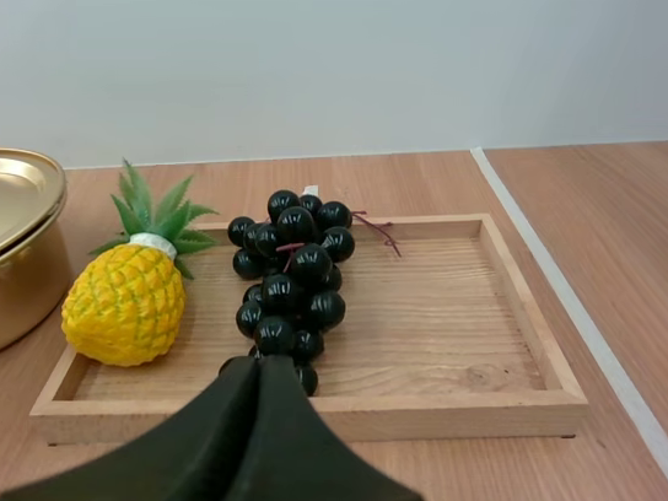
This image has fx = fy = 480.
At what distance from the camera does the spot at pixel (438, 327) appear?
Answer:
Close to 28.1 centimetres.
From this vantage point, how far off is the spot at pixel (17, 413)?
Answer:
Roughly 25.0 centimetres from the viewpoint.
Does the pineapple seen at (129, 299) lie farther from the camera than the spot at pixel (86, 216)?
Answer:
no
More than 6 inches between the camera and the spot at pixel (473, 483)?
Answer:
yes
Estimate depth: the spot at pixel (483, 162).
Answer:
Close to 45.7 centimetres.
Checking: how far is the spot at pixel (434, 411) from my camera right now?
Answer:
22.1 centimetres.
